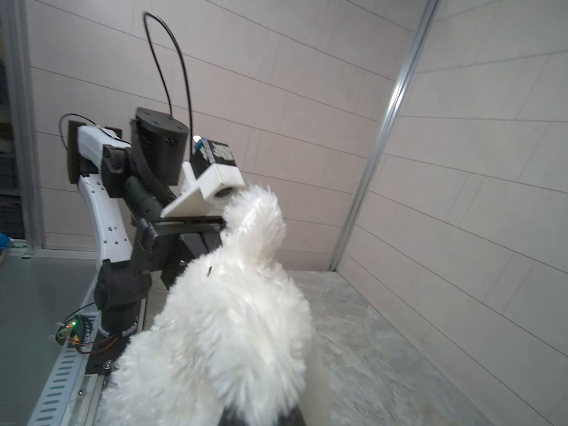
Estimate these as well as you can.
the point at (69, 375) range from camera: 13.4 inches.
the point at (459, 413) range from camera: 21.5 inches.
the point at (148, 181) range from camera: 10.2 inches.
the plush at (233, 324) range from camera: 3.2 inches.
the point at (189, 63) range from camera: 25.0 inches.
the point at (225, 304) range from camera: 3.4 inches.
